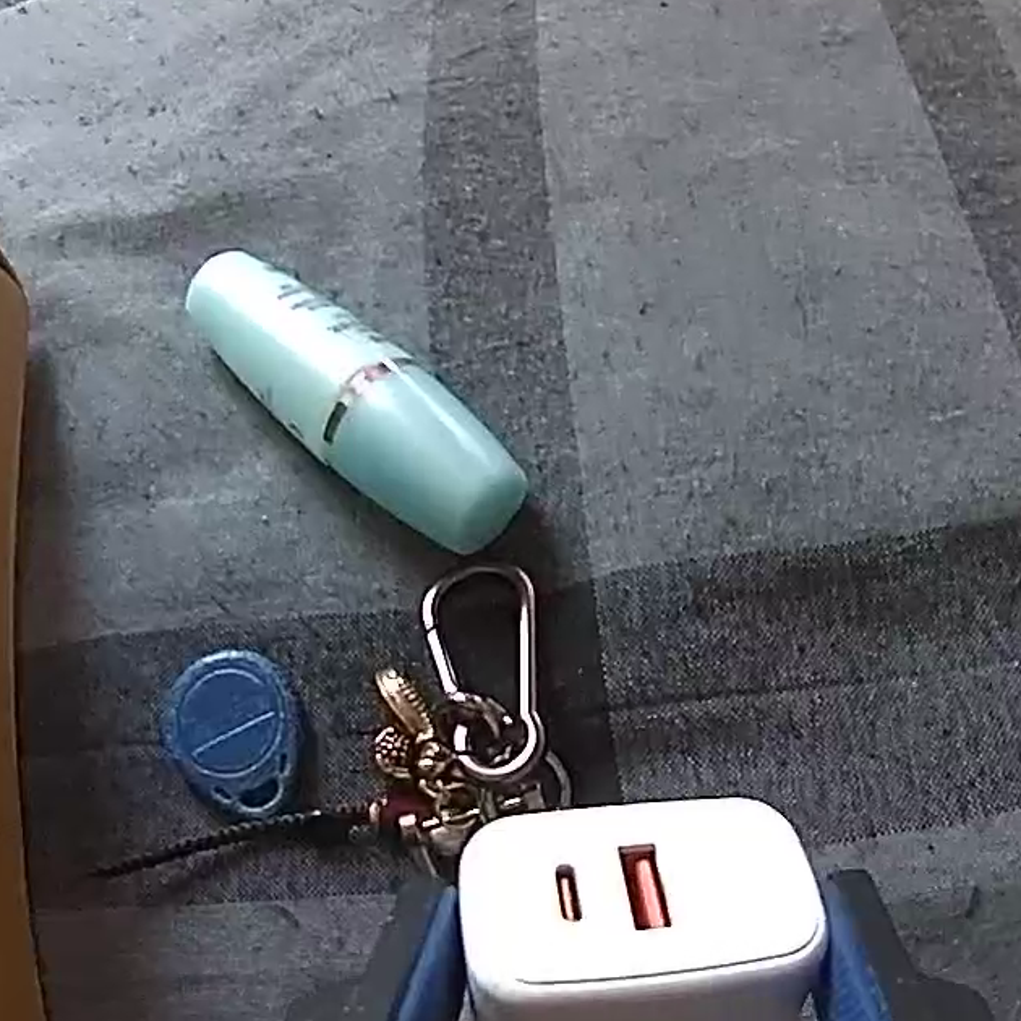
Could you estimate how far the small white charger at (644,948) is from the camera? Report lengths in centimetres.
10.3 cm

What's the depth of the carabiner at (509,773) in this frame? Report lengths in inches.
6.5 in

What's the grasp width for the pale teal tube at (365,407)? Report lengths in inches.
1.0 in

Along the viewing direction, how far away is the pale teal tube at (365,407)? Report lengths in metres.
0.171 m

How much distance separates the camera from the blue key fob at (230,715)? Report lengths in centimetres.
17.2 cm

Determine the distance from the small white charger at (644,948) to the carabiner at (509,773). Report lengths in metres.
0.066 m

